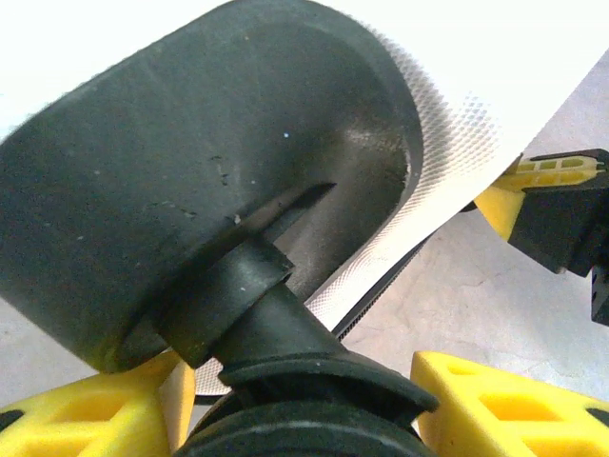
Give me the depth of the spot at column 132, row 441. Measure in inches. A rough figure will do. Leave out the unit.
2

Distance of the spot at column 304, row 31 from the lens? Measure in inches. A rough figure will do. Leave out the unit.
3

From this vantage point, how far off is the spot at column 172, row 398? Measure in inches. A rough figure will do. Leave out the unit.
3

